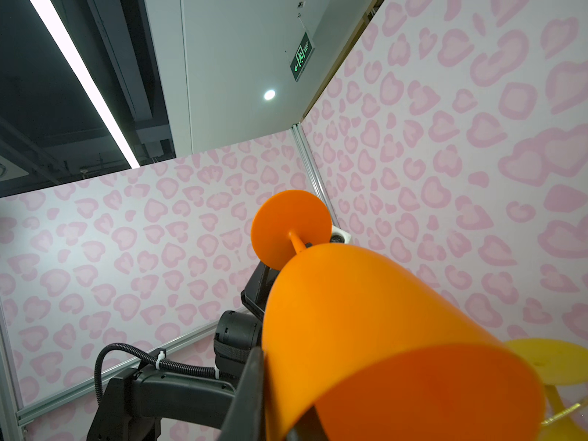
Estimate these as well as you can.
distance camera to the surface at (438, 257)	65.2 cm
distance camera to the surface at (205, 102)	228.8 cm
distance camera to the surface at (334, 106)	82.6 cm
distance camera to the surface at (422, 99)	58.8 cm
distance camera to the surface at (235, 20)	167.9 cm
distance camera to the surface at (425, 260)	68.8 cm
